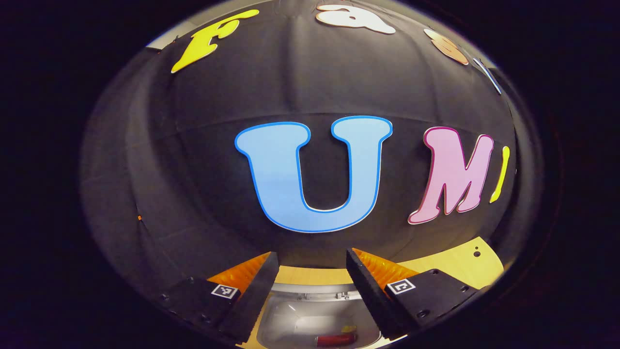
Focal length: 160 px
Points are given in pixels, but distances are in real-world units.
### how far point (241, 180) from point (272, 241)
Estimated: 23.8 cm.

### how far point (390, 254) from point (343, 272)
Estimated: 20.2 cm.

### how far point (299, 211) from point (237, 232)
Estimated: 24.0 cm.

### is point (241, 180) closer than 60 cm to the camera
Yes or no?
Yes.

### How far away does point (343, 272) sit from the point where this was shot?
About 50.9 cm from the camera.

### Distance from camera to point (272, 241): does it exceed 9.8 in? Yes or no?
Yes.

